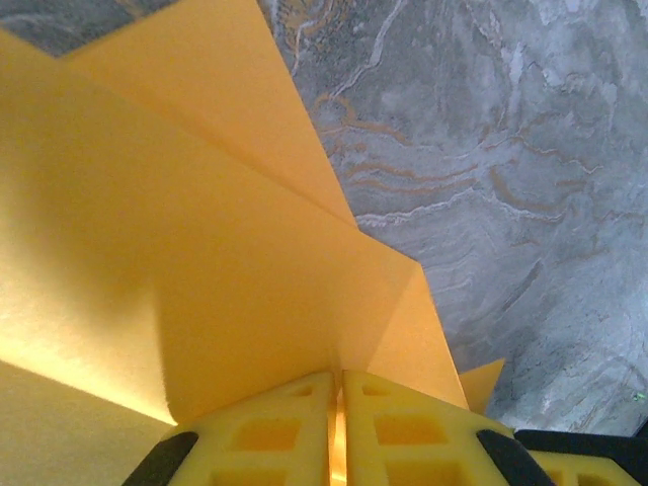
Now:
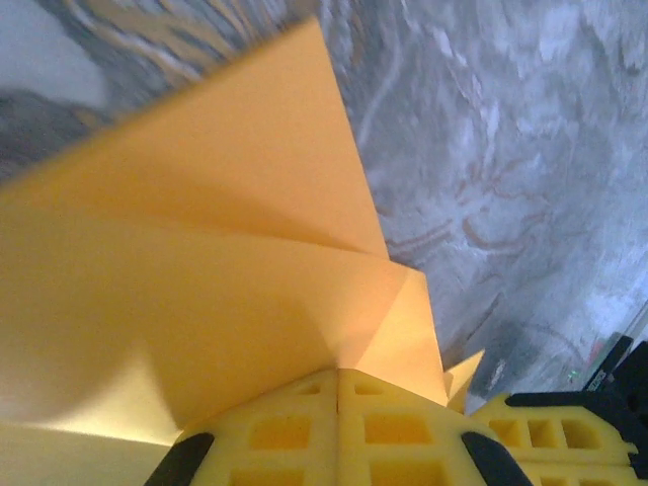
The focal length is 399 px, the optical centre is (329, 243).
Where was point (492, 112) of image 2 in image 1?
[514, 56]
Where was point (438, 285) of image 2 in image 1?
[466, 236]
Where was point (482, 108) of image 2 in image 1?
[503, 49]
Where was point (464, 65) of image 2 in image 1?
[480, 1]
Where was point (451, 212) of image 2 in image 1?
[475, 155]
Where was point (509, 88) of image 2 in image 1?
[532, 33]
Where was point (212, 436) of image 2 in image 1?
on the gripper
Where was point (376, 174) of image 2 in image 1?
[391, 98]
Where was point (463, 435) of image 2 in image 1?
on the gripper
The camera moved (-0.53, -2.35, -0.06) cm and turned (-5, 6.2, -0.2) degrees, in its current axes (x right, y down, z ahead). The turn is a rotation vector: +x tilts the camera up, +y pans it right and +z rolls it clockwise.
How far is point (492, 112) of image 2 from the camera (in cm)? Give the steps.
Match in image 1: (514, 56)
Lens distortion: small
Without the rotation = (514, 56) rotated by (5, -6.2, 0.2) degrees = (472, 22)
Parallax in y = 22 - 112 = -90 px
Pixels from centre = 22 - 243 = -221 px
Depth = (focal length × move down - pixels from centre × move ahead) / parallax = (399 × (-2.35) - (-221) × (-0.06)) / (-90) = (-937.65 - 13.26) / (-90) = -950.91 / (-90) = 10.6 cm
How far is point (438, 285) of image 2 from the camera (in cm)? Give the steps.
Match in image 1: (466, 236)
Lens distortion: small
Without the rotation = (466, 236) rotated by (5, -6.2, 0.2) degrees = (420, 202)
Parallax in y = 202 - 285 = -83 px
Pixels from centre = 202 - 243 = -41 px
Depth = (focal length × move down - pixels from centre × move ahead) / parallax = (399 × (-2.35) - (-41) × (-0.06)) / (-83) = (-937.65 - 2.46) / (-83) = -940.11 / (-83) = 11.3 cm
